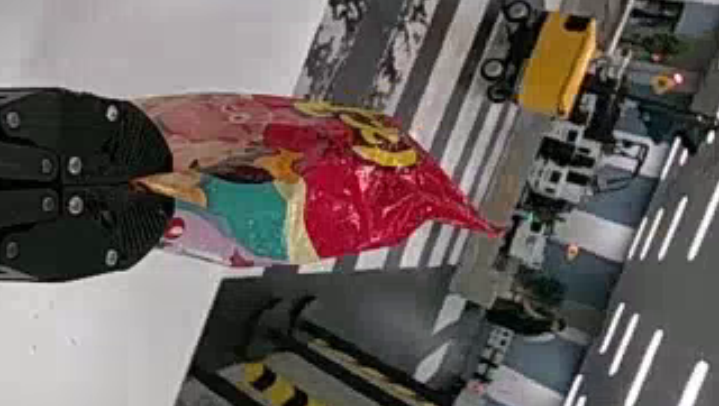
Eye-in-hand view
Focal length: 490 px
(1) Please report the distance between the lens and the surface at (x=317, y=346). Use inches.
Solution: Roughly 113.8 inches.
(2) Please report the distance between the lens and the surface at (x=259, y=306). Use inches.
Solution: Roughly 88.6 inches.
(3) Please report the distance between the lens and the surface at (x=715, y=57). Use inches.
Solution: Roughly 456.9 inches.
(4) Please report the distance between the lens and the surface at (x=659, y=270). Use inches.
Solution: Roughly 348.6 inches.
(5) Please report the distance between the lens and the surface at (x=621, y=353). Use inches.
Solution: Roughly 357.0 inches.
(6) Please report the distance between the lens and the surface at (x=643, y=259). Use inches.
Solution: Roughly 417.0 inches.
